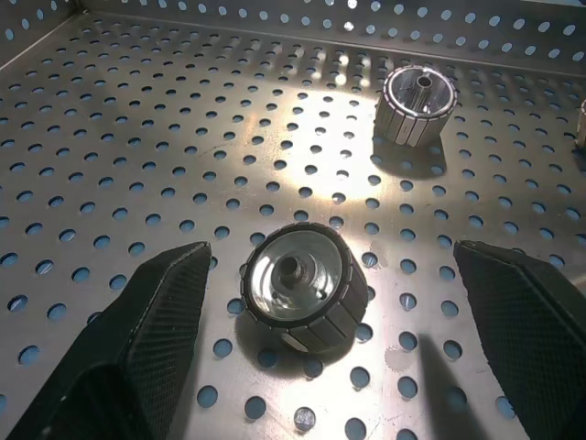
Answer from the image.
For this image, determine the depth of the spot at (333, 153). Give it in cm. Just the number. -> 17.7
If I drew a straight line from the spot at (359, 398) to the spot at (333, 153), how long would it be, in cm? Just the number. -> 11.1
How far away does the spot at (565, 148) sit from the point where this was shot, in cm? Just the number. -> 18.5
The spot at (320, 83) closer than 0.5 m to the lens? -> yes
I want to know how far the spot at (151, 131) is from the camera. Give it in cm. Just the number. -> 18.0
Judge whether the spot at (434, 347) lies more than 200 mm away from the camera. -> no
